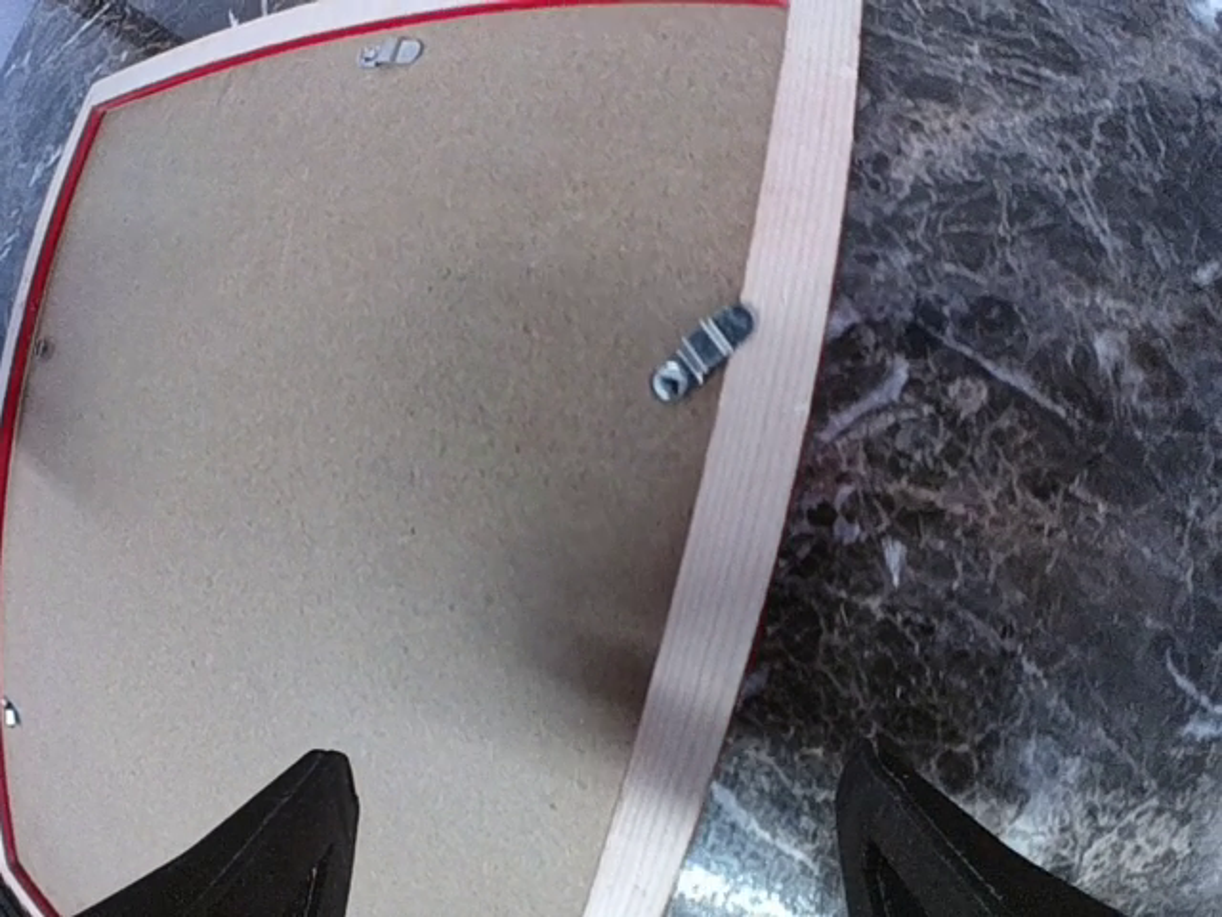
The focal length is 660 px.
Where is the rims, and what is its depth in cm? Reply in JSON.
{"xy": [701, 352], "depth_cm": 11.6}
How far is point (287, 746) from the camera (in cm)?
14.6
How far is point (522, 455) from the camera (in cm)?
13.0
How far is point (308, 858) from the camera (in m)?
0.075
